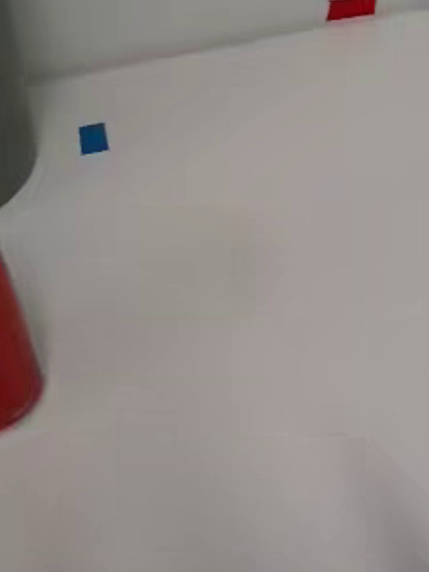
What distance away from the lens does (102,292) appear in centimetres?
37.9

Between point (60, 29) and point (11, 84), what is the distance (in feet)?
0.462

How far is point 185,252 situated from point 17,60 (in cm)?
16.8

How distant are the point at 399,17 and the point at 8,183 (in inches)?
14.52

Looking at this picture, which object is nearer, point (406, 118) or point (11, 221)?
point (11, 221)

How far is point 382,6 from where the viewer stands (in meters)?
0.600

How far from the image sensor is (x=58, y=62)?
564 millimetres

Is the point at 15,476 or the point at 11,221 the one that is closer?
the point at 15,476

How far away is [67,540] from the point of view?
282mm

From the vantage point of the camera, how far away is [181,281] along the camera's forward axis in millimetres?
380

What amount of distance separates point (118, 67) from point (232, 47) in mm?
97

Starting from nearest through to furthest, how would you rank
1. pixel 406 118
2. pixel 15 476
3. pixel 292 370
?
pixel 15 476, pixel 292 370, pixel 406 118

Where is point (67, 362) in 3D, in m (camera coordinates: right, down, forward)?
(-0.070, 0.036, 0.346)

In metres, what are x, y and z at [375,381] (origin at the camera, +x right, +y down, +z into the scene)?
(0.072, 0.042, 0.323)

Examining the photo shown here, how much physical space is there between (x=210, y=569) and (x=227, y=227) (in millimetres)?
196

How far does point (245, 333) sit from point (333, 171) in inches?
5.66

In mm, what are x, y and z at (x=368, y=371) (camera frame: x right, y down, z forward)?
(70, 38, 326)

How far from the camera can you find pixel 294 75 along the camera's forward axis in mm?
534

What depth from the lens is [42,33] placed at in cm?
54.2

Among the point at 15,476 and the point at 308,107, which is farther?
the point at 308,107

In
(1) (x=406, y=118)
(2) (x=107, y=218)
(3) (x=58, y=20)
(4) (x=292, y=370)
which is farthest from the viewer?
(3) (x=58, y=20)

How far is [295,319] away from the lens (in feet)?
1.161

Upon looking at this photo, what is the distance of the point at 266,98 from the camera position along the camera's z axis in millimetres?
512
